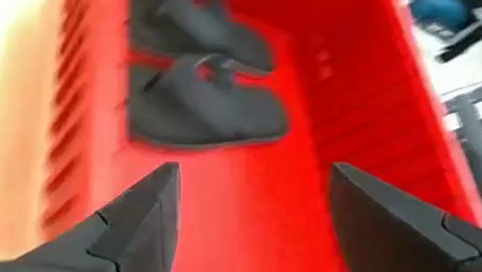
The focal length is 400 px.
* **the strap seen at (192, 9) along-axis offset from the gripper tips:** 44 cm
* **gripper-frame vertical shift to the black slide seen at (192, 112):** down by 12 cm
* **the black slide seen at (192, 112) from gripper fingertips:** 37 cm
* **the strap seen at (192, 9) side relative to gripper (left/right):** left
